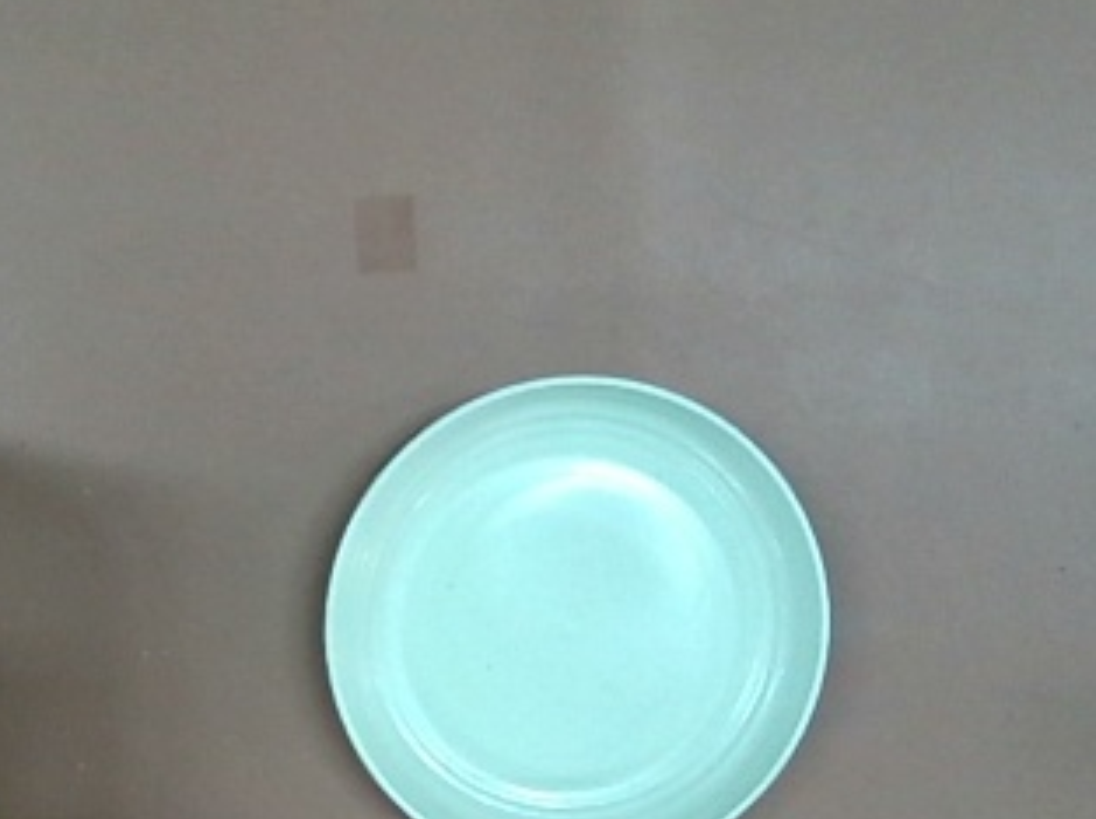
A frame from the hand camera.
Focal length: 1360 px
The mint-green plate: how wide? The breadth of the mint-green plate is about 19.9 cm.
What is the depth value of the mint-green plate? The z-distance from the camera to the mint-green plate is 55.3 cm.
